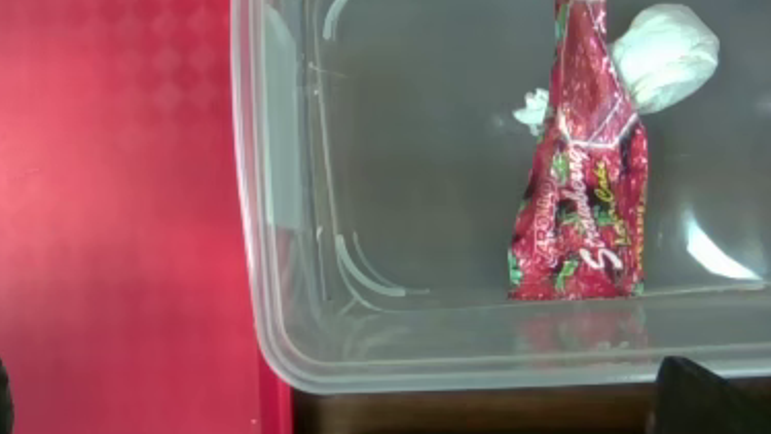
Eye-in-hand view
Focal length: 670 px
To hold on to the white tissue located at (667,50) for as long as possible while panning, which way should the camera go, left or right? right
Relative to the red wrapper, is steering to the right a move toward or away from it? toward
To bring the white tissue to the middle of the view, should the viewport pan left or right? right
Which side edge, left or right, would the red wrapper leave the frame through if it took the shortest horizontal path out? right
